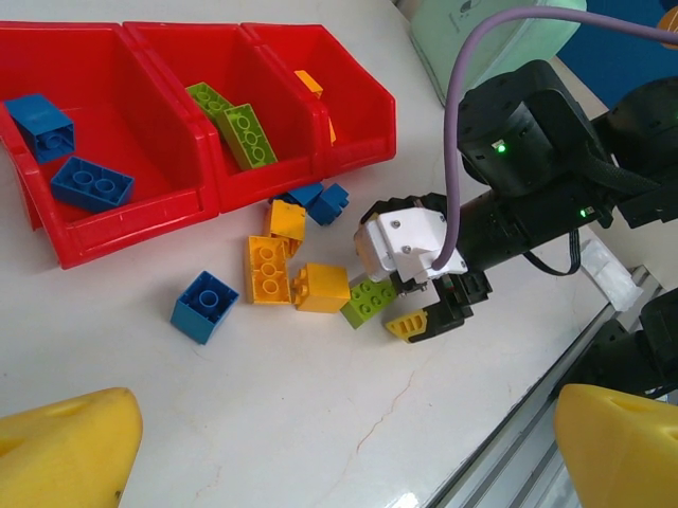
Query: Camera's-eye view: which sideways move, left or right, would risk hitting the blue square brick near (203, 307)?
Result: left
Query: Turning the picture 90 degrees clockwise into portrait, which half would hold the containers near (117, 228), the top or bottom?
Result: top
